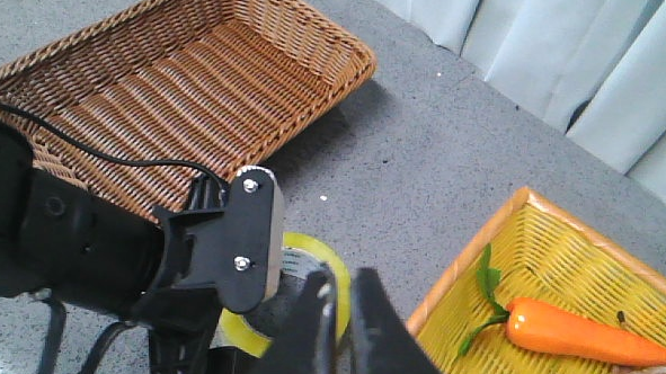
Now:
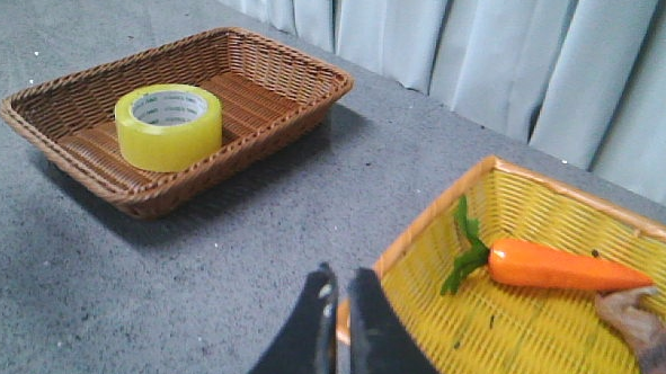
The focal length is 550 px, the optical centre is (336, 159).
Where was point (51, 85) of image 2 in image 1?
[26, 61]
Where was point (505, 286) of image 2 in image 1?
[520, 347]
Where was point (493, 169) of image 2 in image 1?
[524, 204]
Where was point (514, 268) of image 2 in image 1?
[533, 338]
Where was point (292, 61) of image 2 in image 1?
[306, 21]
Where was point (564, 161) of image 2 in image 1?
[601, 161]
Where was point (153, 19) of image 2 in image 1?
out of view
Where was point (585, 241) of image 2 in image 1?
[612, 300]
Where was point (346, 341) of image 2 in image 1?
moved
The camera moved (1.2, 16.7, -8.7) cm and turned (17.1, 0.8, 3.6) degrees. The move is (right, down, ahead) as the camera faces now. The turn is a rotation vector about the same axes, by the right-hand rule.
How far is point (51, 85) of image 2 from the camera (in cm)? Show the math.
Same point in image 1: (26, 61)
Lens distortion: small
Without the rotation = (26, 61) rotated by (-17.1, -0.8, -3.6) degrees = (16, 246)
Disparity in y = 246 - 85 = 161 px
Pixels from centre = 246 - 159 = 87 px
Depth = (focal length · move down - pixels from centre · move ahead) / disparity = (550 · 16.7 - 87 · (-8.7)) / 161 = (9185 - (-756.9)) / 161 = 9941.9 / 161 = 61.8 cm
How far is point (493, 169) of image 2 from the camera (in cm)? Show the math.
Same point in image 1: (524, 204)
Lens distortion: small
Without the rotation = (524, 204) rotated by (-17.1, -0.8, -3.6) degrees = (536, 365)
Disparity in y = 365 - 169 = 196 px
Pixels from centre = 365 - 159 = 206 px
Depth = (focal length · move down - pixels from centre · move ahead) / disparity = (550 · 16.7 - 206 · (-8.7)) / 196 = (9185 - (-1792.2)) / 196 = 10977.2 / 196 = 56.0 cm
